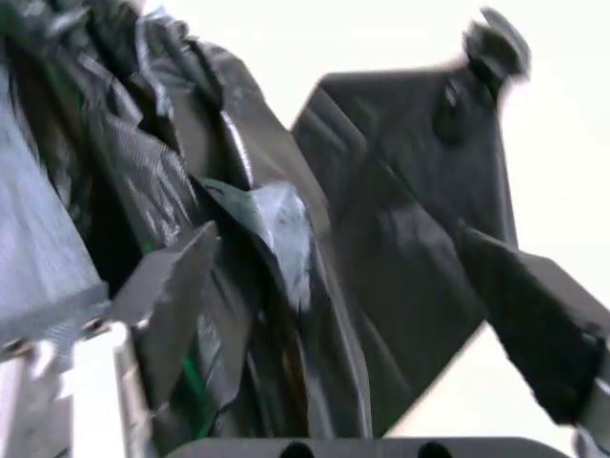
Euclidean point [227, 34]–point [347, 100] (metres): 0.292
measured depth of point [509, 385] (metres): 0.345
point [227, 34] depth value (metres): 0.561
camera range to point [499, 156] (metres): 0.342
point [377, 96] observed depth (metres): 0.391
